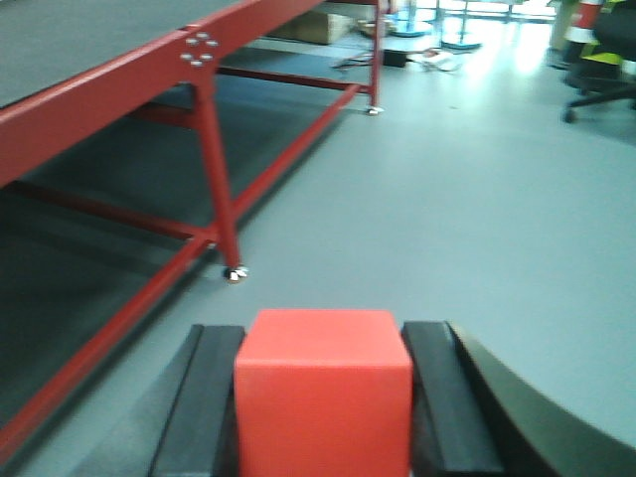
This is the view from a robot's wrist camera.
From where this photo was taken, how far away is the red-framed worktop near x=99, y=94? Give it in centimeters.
The depth is 94.8 cm.
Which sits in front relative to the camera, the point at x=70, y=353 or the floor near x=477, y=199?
That would be the point at x=70, y=353.
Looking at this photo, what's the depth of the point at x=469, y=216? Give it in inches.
The point at x=469, y=216 sits about 71.4 in away.
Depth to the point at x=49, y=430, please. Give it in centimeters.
I'd estimate 118.9 cm.
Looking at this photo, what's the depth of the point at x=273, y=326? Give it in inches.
4.4 in or so.
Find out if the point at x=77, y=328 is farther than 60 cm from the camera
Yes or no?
Yes
